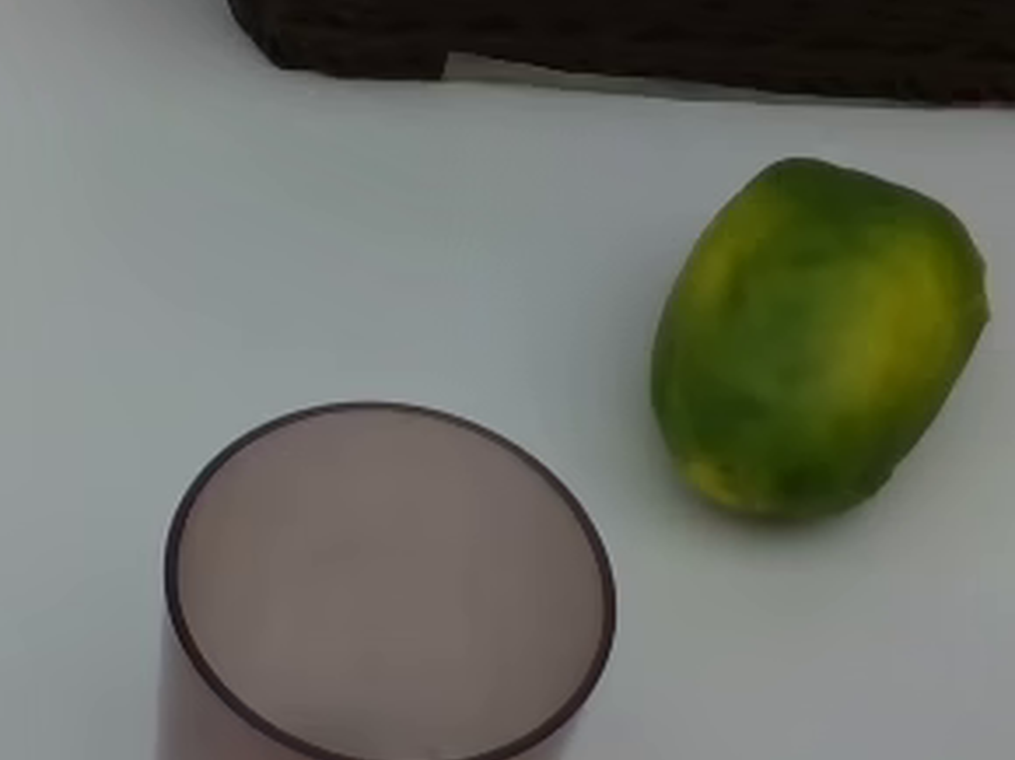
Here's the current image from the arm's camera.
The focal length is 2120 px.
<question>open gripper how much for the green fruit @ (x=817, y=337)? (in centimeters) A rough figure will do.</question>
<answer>6 cm</answer>
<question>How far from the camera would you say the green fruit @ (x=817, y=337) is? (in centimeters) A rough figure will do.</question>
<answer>43 cm</answer>
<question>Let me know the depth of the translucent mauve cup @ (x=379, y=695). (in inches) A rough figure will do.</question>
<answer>15 in</answer>
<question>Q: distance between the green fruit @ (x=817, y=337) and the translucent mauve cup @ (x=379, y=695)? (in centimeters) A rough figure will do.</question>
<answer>12 cm</answer>
